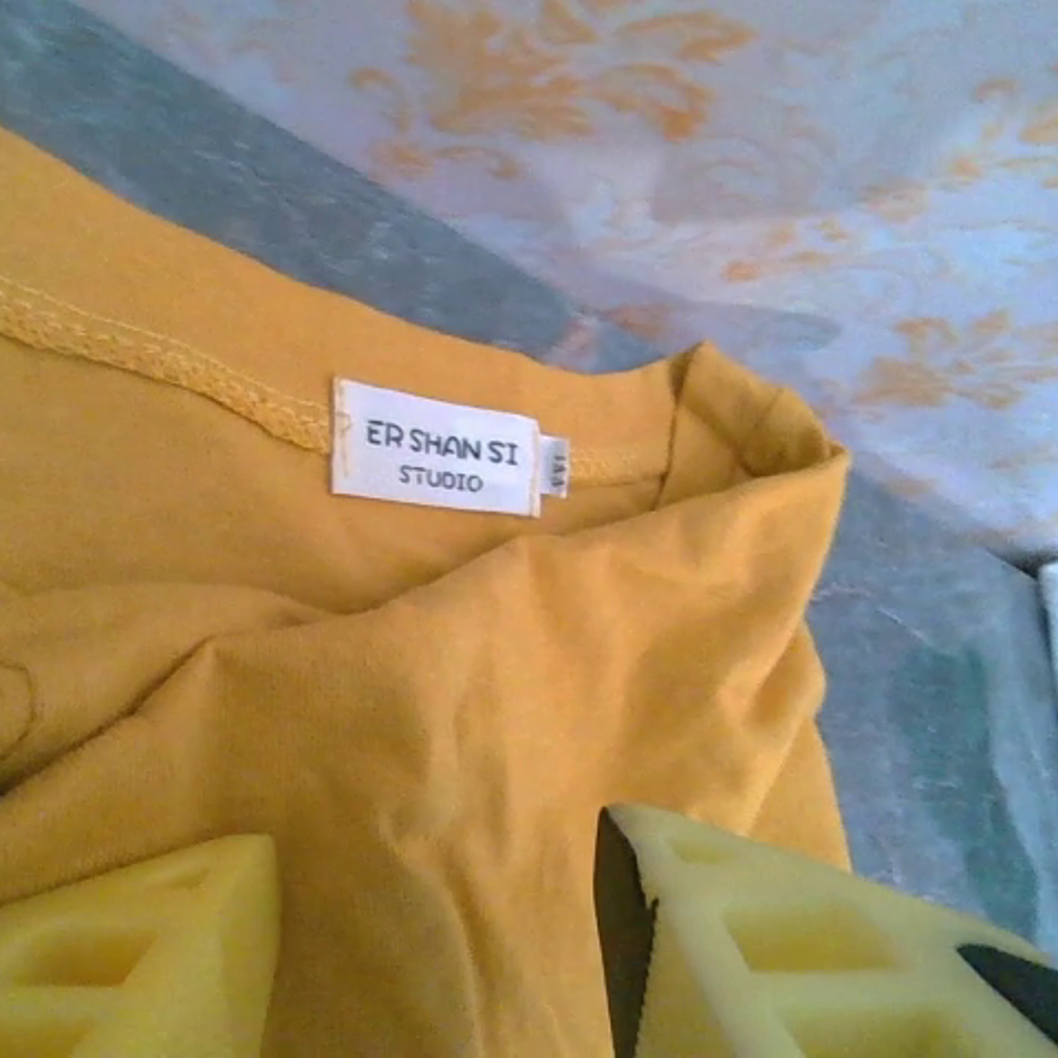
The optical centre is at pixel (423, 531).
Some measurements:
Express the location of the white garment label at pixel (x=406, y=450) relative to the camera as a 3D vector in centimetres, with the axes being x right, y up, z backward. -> (-0.2, 1.1, -12.3)
